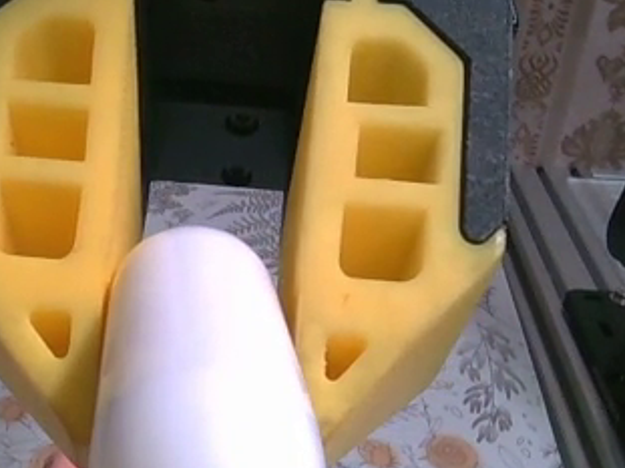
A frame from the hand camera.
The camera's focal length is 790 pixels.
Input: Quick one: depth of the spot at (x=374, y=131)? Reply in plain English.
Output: Estimated at 104 mm.
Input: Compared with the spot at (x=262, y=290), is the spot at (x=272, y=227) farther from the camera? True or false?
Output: True
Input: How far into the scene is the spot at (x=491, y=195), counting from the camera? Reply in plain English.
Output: Depth: 103 mm.
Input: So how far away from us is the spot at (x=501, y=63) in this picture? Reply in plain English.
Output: Roughly 109 mm.
